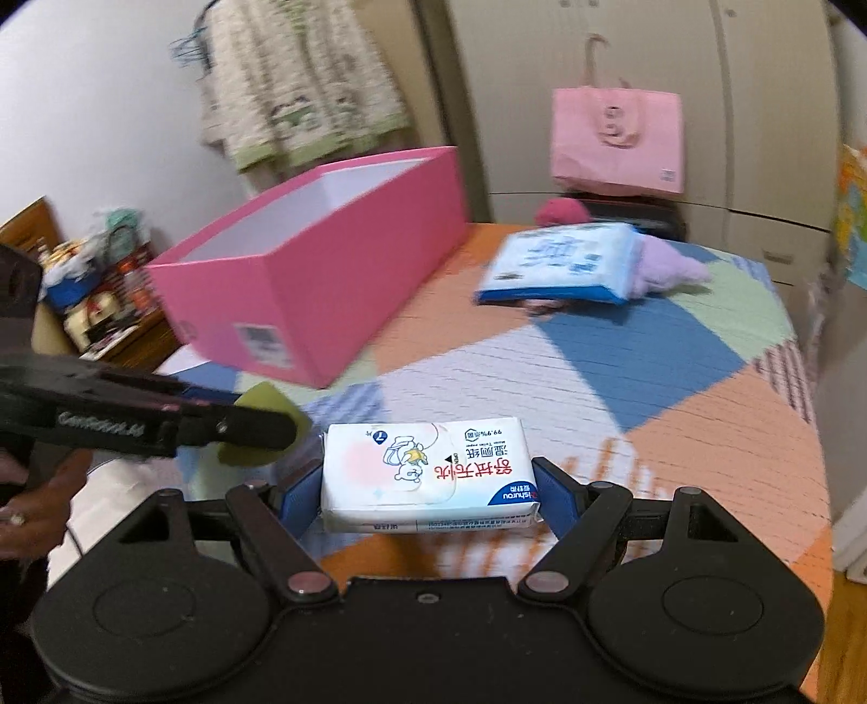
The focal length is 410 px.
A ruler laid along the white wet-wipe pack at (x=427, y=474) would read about 7.1cm.
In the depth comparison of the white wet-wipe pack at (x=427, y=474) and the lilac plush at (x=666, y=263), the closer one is the white wet-wipe pack.
